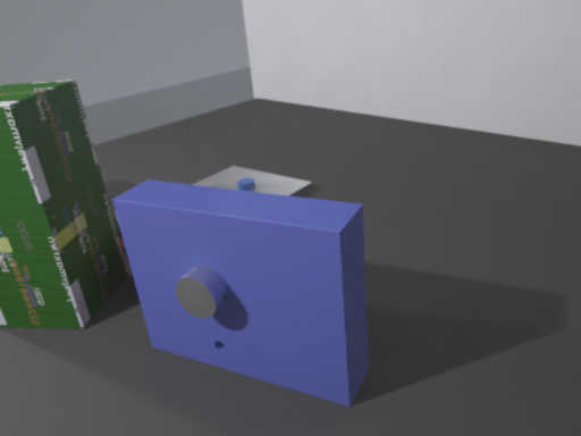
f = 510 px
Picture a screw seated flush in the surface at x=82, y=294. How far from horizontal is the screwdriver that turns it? About 0°.
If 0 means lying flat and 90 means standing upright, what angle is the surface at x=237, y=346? About 90°.
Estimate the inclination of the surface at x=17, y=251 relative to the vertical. About 0°.
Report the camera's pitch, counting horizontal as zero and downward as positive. About 26°.
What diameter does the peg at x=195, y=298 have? About 1.2 inches.
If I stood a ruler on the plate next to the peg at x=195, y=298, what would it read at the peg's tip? About 0.6 inches.
